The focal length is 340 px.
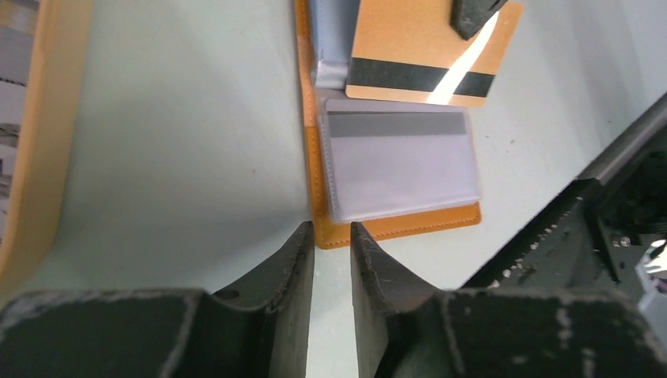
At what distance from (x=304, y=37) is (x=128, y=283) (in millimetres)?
129

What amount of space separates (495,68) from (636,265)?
23.6 cm

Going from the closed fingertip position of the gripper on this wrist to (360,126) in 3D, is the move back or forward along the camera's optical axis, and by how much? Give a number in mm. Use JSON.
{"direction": "forward", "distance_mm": 19}

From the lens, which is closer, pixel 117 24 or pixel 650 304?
pixel 117 24

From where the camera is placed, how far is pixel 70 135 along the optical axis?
11.3cm

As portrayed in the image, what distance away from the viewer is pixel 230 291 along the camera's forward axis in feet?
0.249

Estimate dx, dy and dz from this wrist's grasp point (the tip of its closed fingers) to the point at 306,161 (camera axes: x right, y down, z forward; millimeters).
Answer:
(-12, -32, 11)

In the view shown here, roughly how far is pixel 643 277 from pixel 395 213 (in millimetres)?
272

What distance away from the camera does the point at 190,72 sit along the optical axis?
0.456 feet

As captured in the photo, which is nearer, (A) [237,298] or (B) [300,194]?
(A) [237,298]

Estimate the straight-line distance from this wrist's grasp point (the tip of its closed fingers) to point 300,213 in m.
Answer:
0.018

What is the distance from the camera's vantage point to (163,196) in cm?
13.2

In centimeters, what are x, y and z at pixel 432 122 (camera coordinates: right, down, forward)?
(5.4, -3.7, 18.5)

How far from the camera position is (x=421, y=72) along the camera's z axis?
169 millimetres

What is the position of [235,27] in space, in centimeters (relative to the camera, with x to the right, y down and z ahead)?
(-4.4, -7.2, 14.8)

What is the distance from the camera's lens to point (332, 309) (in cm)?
16.3

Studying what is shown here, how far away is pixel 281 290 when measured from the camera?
7.7 centimetres

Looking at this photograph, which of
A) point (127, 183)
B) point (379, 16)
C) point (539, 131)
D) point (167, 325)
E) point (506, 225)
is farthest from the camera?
point (539, 131)

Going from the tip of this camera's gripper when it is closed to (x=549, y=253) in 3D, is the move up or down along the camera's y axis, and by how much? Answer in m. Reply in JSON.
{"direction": "down", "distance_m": 0.027}

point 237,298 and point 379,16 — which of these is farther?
point 379,16

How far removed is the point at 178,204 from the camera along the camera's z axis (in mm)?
135

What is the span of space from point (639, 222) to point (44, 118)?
1.273 ft

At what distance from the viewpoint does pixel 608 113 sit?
29.0cm

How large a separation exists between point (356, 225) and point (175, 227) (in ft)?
0.238

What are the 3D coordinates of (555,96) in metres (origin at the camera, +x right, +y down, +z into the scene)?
(0.168, -0.071, 0.255)

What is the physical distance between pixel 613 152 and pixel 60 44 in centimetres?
37.2

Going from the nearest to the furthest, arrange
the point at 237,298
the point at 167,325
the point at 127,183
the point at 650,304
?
the point at 167,325, the point at 237,298, the point at 127,183, the point at 650,304
